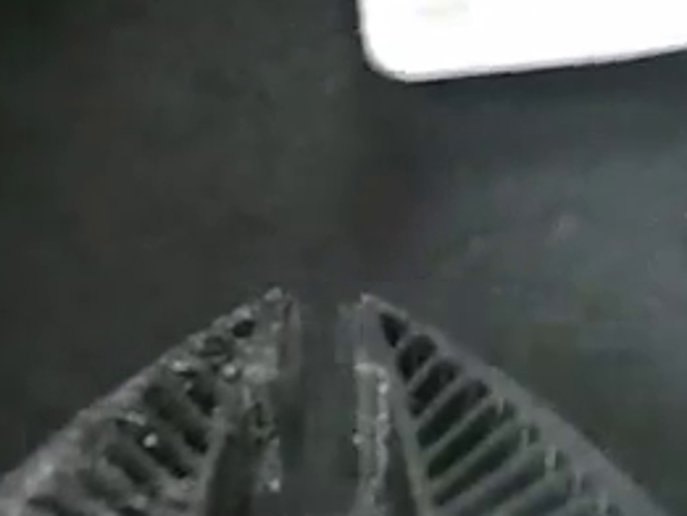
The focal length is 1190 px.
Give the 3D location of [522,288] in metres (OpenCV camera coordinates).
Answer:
(0.023, 0.004, 0.155)

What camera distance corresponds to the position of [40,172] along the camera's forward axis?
0.158m

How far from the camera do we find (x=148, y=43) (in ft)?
0.509

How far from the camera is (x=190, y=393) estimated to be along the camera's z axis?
0.116 m

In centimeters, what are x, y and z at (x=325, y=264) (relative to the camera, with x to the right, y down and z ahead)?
(-0.2, 0.1, 15.6)

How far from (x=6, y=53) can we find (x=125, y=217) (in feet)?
0.086

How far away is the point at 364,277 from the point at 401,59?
0.030 m

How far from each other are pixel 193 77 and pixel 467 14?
38 mm

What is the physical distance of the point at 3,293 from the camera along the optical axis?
159 millimetres

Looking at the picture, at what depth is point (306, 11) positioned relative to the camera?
0.153m

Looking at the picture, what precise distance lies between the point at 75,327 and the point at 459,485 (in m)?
0.071

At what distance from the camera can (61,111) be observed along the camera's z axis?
0.514 ft

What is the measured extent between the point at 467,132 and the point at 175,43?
1.57 inches

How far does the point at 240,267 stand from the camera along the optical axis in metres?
0.157

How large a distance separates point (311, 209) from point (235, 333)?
0.109ft

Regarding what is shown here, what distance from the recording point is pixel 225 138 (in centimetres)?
15.6

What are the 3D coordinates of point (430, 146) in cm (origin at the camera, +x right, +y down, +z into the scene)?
(1.1, -1.5, 15.4)

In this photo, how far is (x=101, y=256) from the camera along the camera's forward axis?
158 mm
